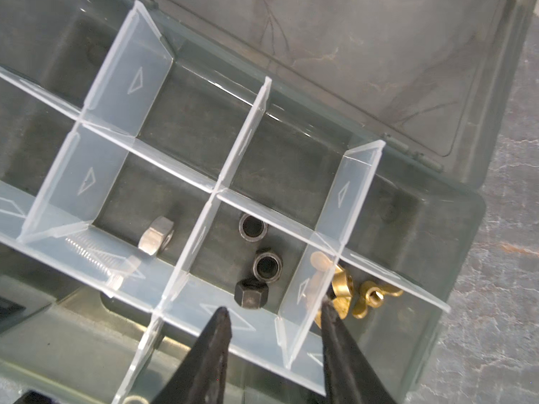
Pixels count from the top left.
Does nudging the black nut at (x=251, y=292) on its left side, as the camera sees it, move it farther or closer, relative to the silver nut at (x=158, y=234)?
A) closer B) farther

B

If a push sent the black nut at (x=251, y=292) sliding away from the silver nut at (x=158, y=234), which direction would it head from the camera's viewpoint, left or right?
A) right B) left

A

